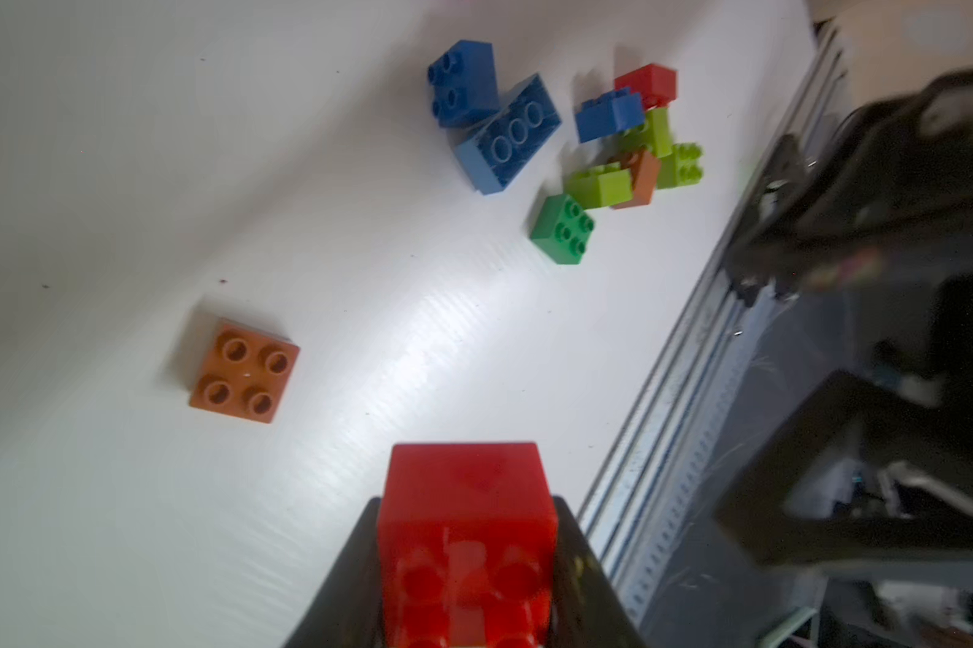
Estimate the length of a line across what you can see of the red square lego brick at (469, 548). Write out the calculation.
Physical size ≈ 3.1 cm
Opposite edges: (379, 548), (554, 548)
Size in the image = 554 − 379 = 175 px
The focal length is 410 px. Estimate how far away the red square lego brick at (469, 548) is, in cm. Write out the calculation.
Depth = focal length × physical size ÷ size in the image = 410 × 3.1 ÷ 175 = 7.3 cm
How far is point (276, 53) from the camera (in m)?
0.181
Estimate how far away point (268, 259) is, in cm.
18.4
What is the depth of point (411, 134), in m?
0.218
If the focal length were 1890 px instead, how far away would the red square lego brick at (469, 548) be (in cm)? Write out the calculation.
Depth = focal length × physical size ÷ size in the image = 1890 × 3.1 ÷ 175 = 33.5 cm
